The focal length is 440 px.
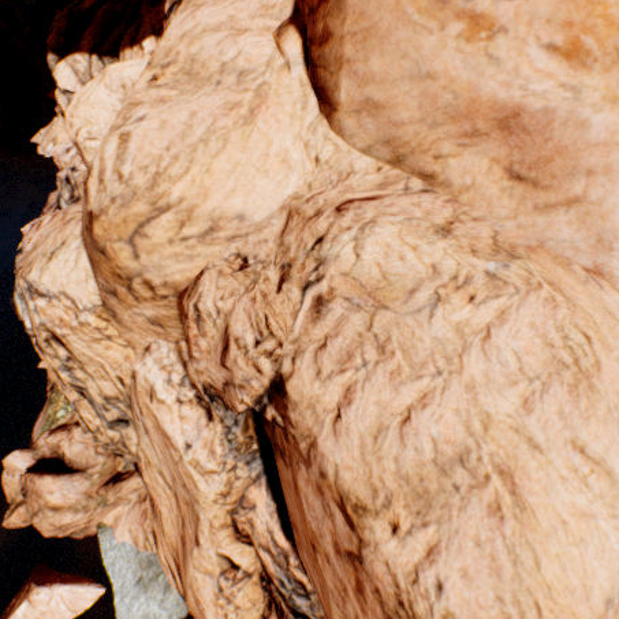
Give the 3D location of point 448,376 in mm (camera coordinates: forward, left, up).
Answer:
(3905, -1222, -563)

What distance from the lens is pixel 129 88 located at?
28.4 feet

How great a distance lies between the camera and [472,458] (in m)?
3.60

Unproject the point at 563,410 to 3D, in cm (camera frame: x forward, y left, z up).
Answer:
(361, -204, -79)

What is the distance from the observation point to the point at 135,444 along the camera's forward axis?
33.2 ft

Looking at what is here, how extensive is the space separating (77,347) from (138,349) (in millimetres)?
1303

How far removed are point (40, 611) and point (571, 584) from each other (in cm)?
1234

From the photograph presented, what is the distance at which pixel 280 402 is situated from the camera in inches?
185

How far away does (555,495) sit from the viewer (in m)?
3.44

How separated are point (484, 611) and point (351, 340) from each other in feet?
7.20

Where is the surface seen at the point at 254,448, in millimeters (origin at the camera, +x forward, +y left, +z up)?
(7523, 895, -2237)

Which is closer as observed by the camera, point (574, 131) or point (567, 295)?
point (567, 295)

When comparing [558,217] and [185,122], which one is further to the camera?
[185,122]

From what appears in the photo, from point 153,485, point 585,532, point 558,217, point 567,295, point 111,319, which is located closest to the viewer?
point 585,532

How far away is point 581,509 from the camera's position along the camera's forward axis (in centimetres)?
340

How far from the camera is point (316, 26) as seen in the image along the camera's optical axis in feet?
18.8

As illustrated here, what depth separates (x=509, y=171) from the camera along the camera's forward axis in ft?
16.2

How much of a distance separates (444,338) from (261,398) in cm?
208

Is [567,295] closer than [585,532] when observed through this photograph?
No

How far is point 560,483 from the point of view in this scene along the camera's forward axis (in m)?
3.47

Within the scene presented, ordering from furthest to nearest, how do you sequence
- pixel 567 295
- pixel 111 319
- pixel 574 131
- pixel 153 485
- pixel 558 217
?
1. pixel 153 485
2. pixel 111 319
3. pixel 558 217
4. pixel 574 131
5. pixel 567 295

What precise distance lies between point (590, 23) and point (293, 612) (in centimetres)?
902

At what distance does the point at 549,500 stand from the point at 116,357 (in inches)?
283
